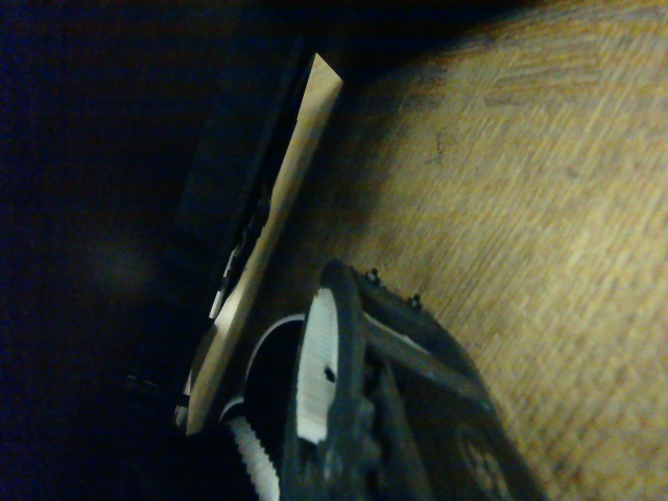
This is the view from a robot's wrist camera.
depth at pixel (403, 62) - 16.0 centimetres
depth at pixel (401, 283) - 10.1 centimetres
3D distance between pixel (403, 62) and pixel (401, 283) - 11.9 centimetres
